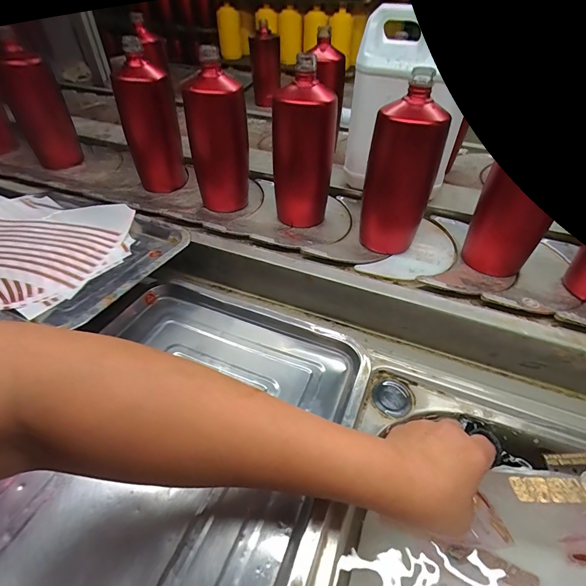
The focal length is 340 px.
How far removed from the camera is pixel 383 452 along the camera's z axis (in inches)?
8.98

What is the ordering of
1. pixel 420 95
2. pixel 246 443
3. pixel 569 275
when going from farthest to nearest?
pixel 569 275, pixel 420 95, pixel 246 443

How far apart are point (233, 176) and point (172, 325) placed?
0.849 ft

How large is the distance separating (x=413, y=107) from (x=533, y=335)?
0.275 metres

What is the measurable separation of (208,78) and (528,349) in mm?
503

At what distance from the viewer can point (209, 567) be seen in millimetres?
233

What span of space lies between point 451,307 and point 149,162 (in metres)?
0.525

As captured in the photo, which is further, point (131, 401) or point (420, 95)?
point (420, 95)

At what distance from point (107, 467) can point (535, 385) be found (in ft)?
1.396

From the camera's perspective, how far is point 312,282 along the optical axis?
1.404 feet

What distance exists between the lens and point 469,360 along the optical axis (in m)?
0.412

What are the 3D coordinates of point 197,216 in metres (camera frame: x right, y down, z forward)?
(-0.145, -0.116, 0.520)

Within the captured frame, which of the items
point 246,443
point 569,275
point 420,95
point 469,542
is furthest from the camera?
point 569,275

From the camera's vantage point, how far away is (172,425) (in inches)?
6.64

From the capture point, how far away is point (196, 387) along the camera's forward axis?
18.6 cm

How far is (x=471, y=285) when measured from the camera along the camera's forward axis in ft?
1.377

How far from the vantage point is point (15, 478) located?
26.6cm

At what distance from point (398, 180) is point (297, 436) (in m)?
0.328

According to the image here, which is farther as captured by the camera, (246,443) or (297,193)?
(297,193)

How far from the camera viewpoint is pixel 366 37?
44.9 cm

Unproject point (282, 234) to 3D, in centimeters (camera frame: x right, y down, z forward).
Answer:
(-1.4, -8.4, 49.0)

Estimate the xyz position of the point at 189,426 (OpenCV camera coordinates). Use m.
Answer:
(-0.052, 0.067, 0.171)

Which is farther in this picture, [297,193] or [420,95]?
[297,193]
